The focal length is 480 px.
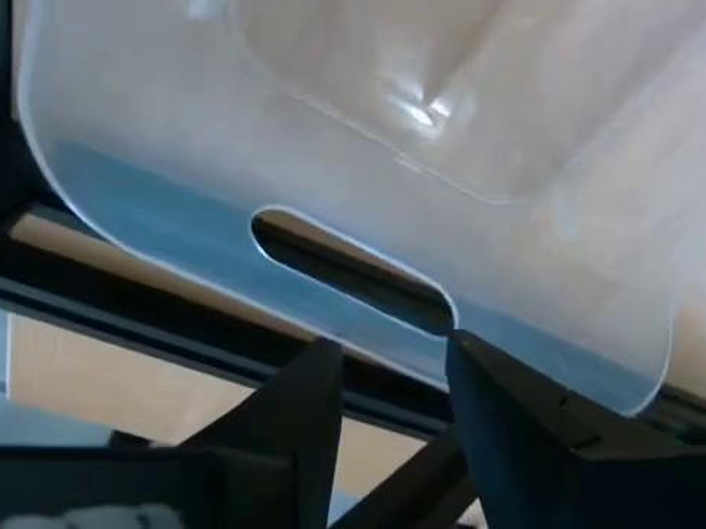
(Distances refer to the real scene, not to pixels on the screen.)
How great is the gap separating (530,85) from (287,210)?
0.316 feet

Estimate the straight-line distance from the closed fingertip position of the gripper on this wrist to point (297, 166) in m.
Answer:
0.09

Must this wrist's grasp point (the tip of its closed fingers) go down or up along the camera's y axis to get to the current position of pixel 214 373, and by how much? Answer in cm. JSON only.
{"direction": "down", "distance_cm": 3.6}

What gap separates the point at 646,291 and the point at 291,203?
0.16m

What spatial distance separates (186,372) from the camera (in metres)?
0.25

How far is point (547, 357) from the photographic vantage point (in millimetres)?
222

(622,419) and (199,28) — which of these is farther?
(199,28)

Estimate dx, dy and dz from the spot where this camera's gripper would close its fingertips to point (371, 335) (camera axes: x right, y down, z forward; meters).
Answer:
(0.000, 0.015, 0.119)

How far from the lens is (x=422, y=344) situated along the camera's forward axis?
0.755 feet

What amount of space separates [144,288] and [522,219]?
166 millimetres

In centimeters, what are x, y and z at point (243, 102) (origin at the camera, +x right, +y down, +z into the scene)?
(-3.7, -5.5, 16.2)

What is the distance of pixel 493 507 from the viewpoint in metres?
0.08

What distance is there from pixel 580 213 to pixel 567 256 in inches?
0.82

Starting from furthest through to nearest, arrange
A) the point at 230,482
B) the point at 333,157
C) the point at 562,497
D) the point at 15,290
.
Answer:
the point at 15,290, the point at 333,157, the point at 562,497, the point at 230,482

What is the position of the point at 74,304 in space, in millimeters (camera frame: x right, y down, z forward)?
(-130, 19, 217)

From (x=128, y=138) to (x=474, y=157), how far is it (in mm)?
126

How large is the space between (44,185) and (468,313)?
0.599 feet

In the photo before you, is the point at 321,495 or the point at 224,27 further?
the point at 224,27

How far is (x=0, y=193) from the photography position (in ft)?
0.57

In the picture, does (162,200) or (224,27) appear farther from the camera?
(162,200)

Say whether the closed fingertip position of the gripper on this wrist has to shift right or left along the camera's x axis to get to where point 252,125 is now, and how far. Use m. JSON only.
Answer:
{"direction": "left", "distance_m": 0.045}

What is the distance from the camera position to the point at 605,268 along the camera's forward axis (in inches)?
7.78

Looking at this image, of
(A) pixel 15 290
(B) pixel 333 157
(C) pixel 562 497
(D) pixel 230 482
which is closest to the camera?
(D) pixel 230 482

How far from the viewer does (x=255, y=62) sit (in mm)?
153

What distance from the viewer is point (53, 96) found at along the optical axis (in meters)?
0.16

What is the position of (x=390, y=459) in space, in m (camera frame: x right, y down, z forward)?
(0.023, 0.119, 0.289)

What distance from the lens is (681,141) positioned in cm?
16.1
